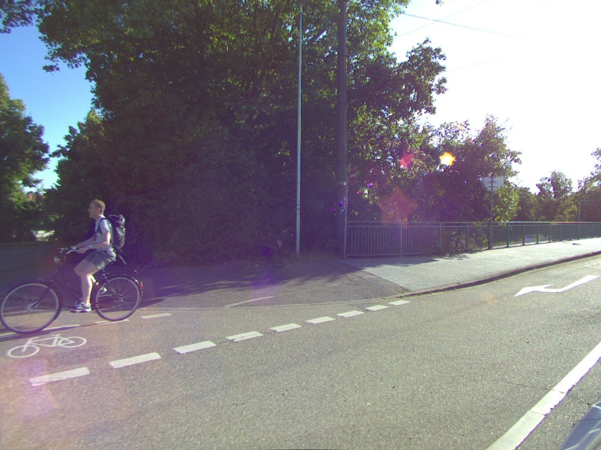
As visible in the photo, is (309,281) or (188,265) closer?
(309,281)

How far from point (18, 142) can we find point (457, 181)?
1131 inches

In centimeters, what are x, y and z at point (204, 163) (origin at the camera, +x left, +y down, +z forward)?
(325, -202, 1267)

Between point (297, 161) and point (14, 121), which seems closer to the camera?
point (297, 161)

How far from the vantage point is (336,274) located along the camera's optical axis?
10.0 m

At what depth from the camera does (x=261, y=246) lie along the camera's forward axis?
13.6 m

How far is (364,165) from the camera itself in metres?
16.6

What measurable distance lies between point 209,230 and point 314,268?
140 inches

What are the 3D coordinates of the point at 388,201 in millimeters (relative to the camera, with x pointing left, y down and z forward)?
(-5084, -1306, 21430)

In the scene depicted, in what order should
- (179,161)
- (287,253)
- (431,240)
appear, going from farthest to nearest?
(431,240)
(287,253)
(179,161)

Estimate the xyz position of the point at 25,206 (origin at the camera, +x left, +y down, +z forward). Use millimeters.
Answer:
(22602, -1462, 30948)

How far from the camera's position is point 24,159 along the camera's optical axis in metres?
27.7

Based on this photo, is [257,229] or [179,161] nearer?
[179,161]

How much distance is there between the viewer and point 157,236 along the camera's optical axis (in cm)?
1199

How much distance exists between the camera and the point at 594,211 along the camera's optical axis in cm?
4603

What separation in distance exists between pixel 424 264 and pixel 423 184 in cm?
525

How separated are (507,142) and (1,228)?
34768 mm

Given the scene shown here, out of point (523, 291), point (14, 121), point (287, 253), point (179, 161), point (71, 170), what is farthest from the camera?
point (14, 121)

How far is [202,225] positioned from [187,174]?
1.62 m

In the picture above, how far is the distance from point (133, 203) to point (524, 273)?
39.4 feet

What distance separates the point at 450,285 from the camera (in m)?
8.65

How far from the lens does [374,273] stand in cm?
1016

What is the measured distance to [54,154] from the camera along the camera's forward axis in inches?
573
